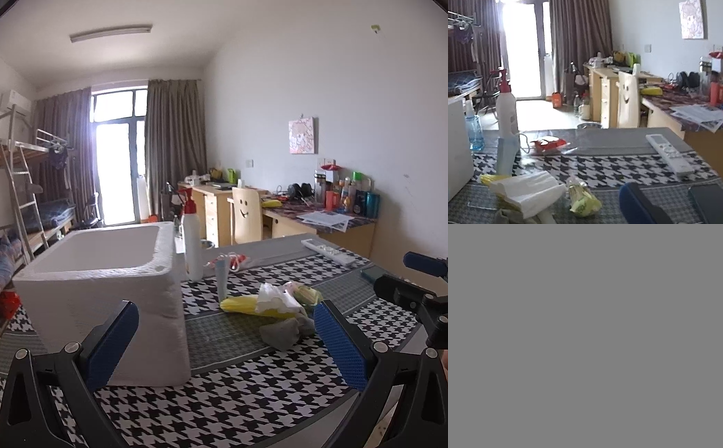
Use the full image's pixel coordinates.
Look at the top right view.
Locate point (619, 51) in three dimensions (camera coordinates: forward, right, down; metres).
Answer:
(3.301, 0.593, -0.964)

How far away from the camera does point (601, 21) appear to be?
12.005 feet

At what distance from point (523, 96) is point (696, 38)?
3.470 m

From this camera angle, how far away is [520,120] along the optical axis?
2.949 metres

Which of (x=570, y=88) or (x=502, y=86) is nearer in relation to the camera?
(x=502, y=86)

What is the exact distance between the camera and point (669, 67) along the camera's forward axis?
1802mm

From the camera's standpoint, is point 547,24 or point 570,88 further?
point 547,24

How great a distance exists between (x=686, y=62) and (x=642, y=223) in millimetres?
1694

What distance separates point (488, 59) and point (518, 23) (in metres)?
0.931

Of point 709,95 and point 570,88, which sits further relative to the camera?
point 570,88

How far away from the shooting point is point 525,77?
397.4 centimetres

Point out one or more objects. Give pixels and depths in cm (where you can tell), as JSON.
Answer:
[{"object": "red pump", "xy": [507, 110], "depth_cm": 42.4}, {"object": "small yellow-green packet", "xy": [583, 198], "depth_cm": 27.2}, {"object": "white remote", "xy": [669, 152], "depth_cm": 44.7}, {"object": "red packet", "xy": [549, 145], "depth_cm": 46.3}, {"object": "blue bottle", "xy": [473, 130], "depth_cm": 46.2}, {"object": "dark phone", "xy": [718, 211]}]

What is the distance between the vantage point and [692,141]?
67.8 cm

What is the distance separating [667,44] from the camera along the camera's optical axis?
1.779 metres

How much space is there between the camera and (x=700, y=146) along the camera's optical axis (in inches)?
26.90

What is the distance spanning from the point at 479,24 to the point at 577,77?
7.075 ft

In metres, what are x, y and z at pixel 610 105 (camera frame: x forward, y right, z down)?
(1.948, 0.240, -0.057)

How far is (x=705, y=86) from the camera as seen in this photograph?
1.076m
